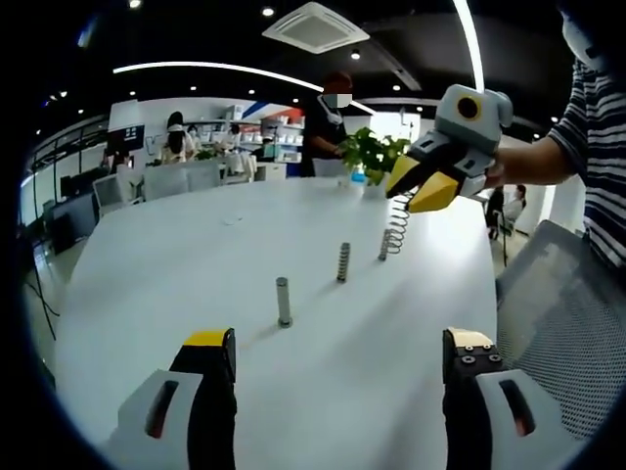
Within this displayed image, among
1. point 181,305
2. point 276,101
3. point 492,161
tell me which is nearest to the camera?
point 492,161

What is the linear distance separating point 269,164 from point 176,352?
327.0 centimetres

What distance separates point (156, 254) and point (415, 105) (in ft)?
17.604

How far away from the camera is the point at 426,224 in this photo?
0.624 metres

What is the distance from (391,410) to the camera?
4.82 inches

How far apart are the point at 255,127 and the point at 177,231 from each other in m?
4.962

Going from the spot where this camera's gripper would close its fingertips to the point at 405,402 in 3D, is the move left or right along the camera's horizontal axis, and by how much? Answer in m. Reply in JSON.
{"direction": "right", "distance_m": 0.059}

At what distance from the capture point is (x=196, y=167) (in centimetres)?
91.0

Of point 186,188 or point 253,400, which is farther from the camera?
point 186,188

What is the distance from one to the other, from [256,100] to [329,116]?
4140mm

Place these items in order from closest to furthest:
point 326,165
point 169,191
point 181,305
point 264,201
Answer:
point 181,305 < point 264,201 < point 169,191 < point 326,165

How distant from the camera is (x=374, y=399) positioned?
13.4 cm

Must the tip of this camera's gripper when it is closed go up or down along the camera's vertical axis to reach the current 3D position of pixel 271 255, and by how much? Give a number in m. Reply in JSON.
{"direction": "up", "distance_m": 0.033}

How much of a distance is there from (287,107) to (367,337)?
577.9cm

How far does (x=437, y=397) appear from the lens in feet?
0.423

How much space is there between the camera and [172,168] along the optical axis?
0.816 metres

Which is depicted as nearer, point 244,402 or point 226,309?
point 244,402

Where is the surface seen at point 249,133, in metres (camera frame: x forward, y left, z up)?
(4.239, 1.977, 2.582)

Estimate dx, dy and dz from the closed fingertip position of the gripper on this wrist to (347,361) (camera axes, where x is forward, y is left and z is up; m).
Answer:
(0.057, -0.012, -0.056)

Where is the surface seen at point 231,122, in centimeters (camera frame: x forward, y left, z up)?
(392.6, 239.3, 280.3)

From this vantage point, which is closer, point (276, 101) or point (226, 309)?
point (226, 309)

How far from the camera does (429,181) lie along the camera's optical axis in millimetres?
146

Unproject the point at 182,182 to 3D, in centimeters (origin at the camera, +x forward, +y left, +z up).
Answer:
(86.0, 79.5, 30.9)

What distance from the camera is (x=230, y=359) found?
0.081 m

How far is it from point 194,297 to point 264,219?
0.327 meters

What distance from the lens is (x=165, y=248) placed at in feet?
1.053

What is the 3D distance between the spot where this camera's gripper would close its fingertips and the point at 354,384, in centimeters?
7.6
